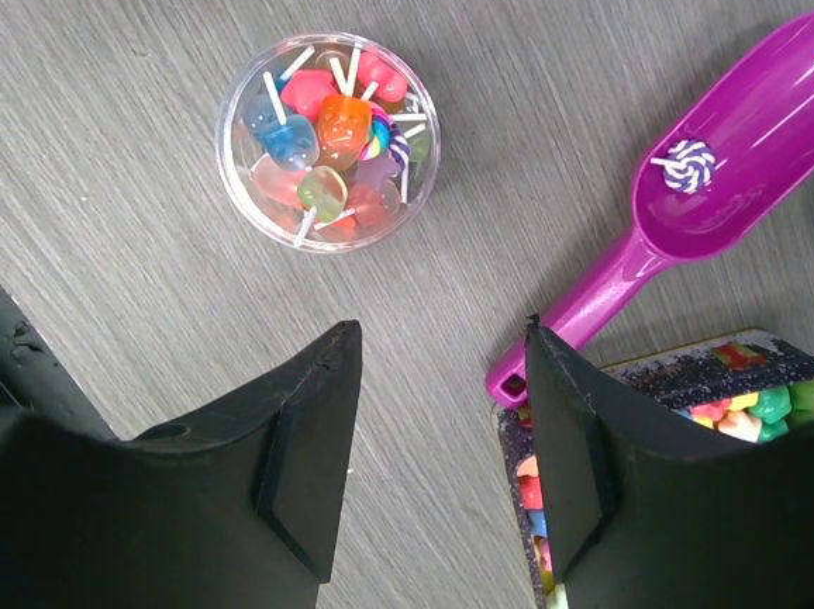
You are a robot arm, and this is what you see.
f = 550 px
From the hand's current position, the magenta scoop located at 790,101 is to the right.
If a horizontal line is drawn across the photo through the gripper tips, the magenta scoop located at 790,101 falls above it.
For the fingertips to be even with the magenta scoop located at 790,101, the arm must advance 13 cm.
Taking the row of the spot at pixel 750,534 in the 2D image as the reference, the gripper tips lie above it.
